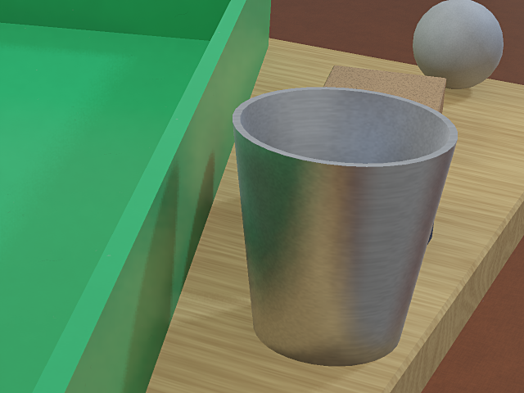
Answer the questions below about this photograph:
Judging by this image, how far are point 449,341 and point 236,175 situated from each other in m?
0.158

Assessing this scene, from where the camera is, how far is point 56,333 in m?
0.505

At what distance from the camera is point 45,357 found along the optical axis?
1.601 feet

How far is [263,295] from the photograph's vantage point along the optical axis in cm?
49.9

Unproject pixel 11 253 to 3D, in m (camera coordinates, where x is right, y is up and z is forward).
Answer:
(-0.110, -0.025, 0.566)

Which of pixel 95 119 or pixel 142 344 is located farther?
pixel 95 119

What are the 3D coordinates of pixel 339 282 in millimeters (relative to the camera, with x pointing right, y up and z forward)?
(29, -32, 479)

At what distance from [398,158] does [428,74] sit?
0.294 meters

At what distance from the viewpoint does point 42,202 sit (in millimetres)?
618

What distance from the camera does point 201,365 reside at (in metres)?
0.495

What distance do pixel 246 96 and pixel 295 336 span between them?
0.932 feet

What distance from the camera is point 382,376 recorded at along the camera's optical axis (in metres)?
0.495

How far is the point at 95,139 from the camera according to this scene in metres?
0.697

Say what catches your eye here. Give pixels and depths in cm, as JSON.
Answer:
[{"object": "ball", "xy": [458, 43], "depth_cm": 78.7}]

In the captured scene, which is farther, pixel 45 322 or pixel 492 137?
pixel 492 137

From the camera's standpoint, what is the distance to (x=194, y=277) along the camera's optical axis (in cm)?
56.1

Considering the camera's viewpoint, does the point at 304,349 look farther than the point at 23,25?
No

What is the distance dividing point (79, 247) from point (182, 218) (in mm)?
69
